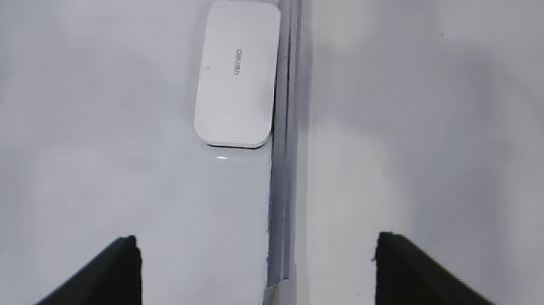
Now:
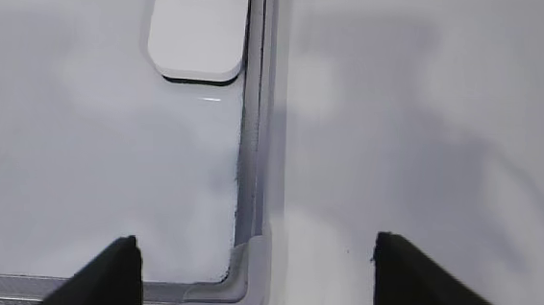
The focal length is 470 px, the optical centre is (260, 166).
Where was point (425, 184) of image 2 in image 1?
[423, 232]
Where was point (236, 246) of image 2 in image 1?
[268, 287]
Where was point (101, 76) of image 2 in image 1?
[155, 142]
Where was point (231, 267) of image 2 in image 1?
[264, 304]
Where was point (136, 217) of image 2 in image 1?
[188, 262]
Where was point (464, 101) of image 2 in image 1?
[458, 158]
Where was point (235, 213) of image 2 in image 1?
[267, 259]
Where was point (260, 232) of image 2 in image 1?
[288, 277]
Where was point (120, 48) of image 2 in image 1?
[169, 117]
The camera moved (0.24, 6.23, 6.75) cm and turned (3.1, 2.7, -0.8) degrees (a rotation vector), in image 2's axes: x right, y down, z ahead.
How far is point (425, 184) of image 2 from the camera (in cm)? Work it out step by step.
In image 1: (423, 232)
Lens distortion: small
With the camera's turn undone = (423, 232) rotated by (-3.1, -2.7, 0.8) degrees = (399, 259)
Shift in y = 259 - 184 = 75 px
Pixels from centre = 259 - 166 = 93 px
Depth = (focal length * move down - pixels from centre * move ahead) / shift = (470 * 6.23 - 93 * 6.75) / 75 = (2928.1 - 627.75) / 75 = 2300.35 / 75 = 30.7 cm
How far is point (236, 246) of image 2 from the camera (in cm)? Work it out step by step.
In image 1: (268, 287)
Lens distortion: small
With the camera's turn undone = (268, 287) rotated by (-3.1, -2.7, 0.8) degrees = (244, 315)
Shift in y = 315 - 246 = 69 px
Pixels from centre = 315 - 166 = 149 px
Depth = (focal length * move down - pixels from centre * move ahead) / shift = (470 * 6.23 - 149 * 6.75) / 69 = (2928.1 - 1005.75) / 69 = 1922.35 / 69 = 27.9 cm
